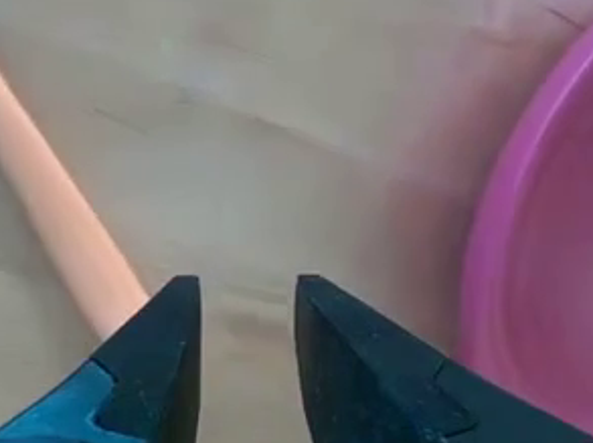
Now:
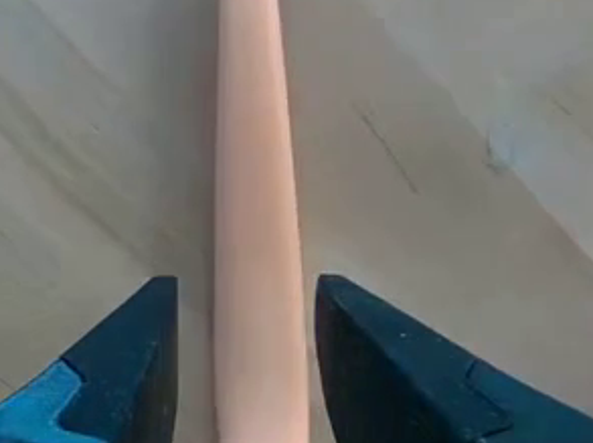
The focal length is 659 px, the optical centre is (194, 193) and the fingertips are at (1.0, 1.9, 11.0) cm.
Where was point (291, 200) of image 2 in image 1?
[70, 186]
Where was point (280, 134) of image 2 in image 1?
[43, 152]
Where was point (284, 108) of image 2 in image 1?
[36, 133]
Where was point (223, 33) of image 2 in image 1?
out of view
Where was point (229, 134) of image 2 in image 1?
[8, 166]
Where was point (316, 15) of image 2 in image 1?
[26, 59]
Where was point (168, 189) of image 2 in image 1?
out of view
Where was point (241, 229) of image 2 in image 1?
[48, 221]
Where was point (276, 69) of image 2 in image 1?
[18, 112]
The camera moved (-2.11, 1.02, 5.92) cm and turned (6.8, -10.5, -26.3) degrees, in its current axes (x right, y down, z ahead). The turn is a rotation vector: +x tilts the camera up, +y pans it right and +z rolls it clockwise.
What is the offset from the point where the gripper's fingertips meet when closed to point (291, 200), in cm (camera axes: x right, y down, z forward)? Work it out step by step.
In image 1: (70, 186)
Lens distortion: small
With the camera's turn undone = (70, 186) rotated by (-6.8, 10.5, 26.3) degrees = (186, 235)
Shift in x = 186 - 291 = -105 px
Pixels from centre = 186 - 194 = -8 px
Depth = (focal length * move right - pixels from centre * move ahead) / shift = (659 * (-2.11) - (-8) * 5.92) / (-105) = (-1390.49 - (-47.36)) / (-105) = -1343.13 / (-105) = 12.8 cm
Right of the camera = (x - centre x) * depth / focal length = (291 - 194) * 12.8 / 659 = 1.9 cm
Down from the camera = (y - centre y) * depth / focal length = (200 - 193) * 12.8 / 659 = 0.1 cm
Offset = (right, down, depth) - fingertips = (1.9, 0.1, 12.8) - (1.0, 1.9, 11.0) = (0.9, -1.8, 1.8) cm
Between the fingers? no
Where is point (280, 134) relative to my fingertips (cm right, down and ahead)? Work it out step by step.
In image 1: (43, 152)
Lens distortion: small
With the camera's turn undone = (43, 152) rotated by (-6.8, 10.5, 26.3) degrees = (178, 194)
Shift in x = 178 - 280 = -102 px
Pixels from centre = 178 - 194 = -16 px
Depth = (focal length * move right - pixels from centre * move ahead) / shift = (659 * (-2.11) - (-16) * 5.92) / (-102) = (-1390.49 - (-94.72)) / (-102) = -1295.77 / (-102) = 12.7 cm
Right of the camera = (x - centre x) * depth / focal length = (280 - 194) * 12.7 / 659 = 1.7 cm
Down from the camera = (y - centre y) * depth / focal length = (134 - 193) * 12.7 / 659 = -1.1 cm
Offset = (right, down, depth) - fingertips = (1.7, -1.1, 12.7) - (1.0, 1.9, 11.0) = (0.7, -3.0, 1.7) cm
Between the fingers? no
